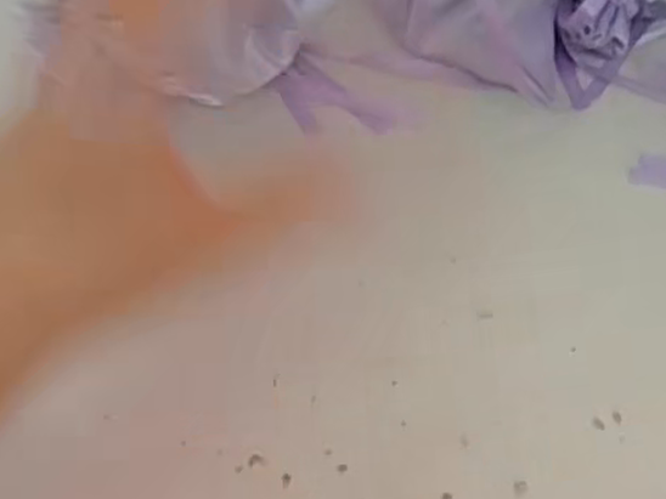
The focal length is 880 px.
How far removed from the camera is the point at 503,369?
0.34 metres

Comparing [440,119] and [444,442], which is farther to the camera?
[440,119]

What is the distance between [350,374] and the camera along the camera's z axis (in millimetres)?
343

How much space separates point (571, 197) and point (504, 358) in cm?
7.9

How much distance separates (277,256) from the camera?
0.36 meters

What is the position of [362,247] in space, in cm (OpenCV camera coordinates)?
(1.3, -0.1, 36.5)

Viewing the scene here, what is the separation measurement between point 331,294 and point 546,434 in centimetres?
10.2

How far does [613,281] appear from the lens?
34.7cm

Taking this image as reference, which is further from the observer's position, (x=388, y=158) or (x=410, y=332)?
(x=388, y=158)

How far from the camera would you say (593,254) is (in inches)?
13.93

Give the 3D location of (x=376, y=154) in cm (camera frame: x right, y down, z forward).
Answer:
(1.9, -4.1, 38.6)

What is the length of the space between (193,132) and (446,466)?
0.18 metres

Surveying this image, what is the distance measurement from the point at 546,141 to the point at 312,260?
0.377ft

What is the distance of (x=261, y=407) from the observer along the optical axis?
341 mm

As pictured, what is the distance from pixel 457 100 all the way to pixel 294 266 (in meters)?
0.11

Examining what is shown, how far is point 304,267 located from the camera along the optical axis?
14.28 inches

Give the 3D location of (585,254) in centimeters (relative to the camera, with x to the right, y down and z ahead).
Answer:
(10.4, 0.2, 35.4)

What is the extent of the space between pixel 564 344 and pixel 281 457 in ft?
0.39

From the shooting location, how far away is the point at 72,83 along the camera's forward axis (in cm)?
25.9

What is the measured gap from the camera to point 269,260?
1.196 ft
